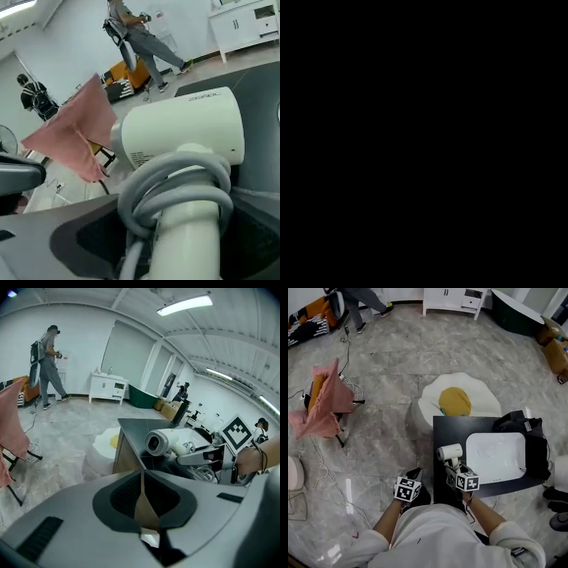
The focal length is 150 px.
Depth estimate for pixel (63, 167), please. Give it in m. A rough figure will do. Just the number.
2.5
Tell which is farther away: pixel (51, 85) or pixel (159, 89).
pixel (51, 85)
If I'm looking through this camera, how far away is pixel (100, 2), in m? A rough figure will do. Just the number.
2.4
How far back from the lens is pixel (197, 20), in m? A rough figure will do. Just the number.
1.9
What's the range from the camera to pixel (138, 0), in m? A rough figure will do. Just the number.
2.1
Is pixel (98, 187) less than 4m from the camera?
Yes.
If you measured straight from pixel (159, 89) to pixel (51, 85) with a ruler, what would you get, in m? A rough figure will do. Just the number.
3.2
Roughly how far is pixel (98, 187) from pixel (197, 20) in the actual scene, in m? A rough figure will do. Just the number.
2.9
